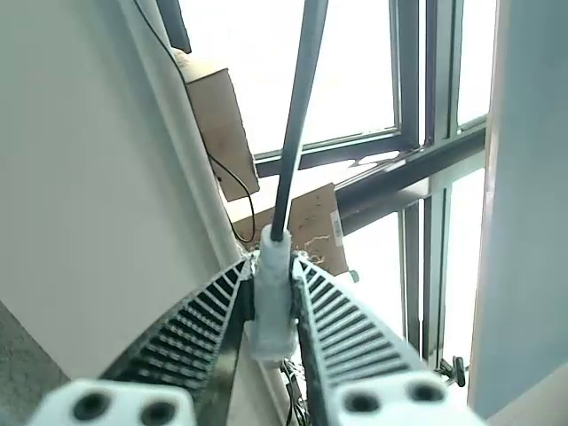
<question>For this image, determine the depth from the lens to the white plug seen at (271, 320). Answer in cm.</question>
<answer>12.7cm</answer>
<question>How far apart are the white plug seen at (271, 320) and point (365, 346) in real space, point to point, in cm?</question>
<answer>4.4cm</answer>
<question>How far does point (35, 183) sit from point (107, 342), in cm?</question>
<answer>22.7cm</answer>
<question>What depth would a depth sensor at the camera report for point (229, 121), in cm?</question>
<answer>53.9cm</answer>
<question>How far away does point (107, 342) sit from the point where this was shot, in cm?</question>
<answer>52.3cm</answer>
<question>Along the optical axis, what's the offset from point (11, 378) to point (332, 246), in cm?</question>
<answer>23.4cm</answer>
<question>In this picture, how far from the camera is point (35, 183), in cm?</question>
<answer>41.4cm</answer>
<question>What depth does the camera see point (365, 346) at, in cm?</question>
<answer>8.9cm</answer>
